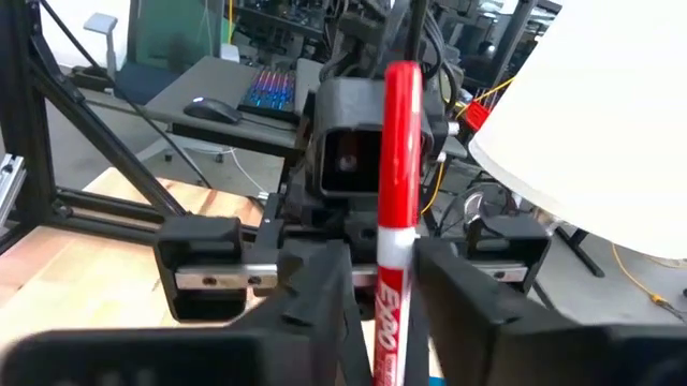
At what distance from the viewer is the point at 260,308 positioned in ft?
0.213

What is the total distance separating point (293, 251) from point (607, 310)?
2922mm

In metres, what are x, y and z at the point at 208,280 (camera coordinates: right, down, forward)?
(-0.063, 0.039, 0.154)

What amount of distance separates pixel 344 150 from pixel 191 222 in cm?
7.4

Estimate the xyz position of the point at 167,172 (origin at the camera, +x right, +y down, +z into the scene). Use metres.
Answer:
(-1.055, -0.119, 1.994)

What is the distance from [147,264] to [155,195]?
0.324 ft

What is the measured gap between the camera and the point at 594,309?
2.311 m

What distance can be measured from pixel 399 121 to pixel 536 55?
0.358 meters

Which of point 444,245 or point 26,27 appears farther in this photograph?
point 26,27

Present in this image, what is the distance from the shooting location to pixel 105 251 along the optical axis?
48.4cm

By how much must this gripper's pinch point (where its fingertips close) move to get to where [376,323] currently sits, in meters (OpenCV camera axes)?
(-0.002, 0.023, 0.002)

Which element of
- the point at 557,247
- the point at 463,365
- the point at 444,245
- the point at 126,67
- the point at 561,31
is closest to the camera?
the point at 463,365

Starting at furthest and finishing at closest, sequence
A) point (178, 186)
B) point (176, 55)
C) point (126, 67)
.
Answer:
point (176, 55)
point (126, 67)
point (178, 186)

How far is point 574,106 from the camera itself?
0.321 meters

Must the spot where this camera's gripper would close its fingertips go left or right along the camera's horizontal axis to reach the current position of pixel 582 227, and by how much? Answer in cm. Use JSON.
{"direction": "right", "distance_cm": 19.8}

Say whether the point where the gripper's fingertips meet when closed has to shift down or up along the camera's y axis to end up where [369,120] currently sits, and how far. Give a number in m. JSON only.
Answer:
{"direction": "up", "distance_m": 0.048}

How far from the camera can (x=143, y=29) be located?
209.2 cm

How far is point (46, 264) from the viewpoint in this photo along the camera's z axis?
441mm

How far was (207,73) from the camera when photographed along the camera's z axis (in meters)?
1.088

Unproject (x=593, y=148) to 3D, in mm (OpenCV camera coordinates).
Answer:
(217, -40, 308)

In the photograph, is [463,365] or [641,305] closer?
[463,365]

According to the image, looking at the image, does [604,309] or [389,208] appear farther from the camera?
[604,309]

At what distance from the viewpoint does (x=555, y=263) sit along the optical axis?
2704 mm

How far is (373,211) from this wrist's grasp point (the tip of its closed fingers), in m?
0.063

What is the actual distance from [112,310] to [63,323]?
4.5 centimetres

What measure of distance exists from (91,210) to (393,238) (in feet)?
1.956

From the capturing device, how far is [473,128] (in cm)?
219.2
